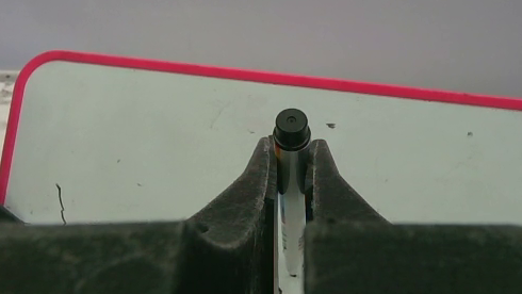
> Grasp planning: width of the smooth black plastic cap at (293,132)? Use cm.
1.0 centimeters
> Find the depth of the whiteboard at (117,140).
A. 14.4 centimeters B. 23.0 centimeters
B
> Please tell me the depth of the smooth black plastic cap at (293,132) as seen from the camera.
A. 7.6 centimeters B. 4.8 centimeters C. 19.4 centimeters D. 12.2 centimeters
D
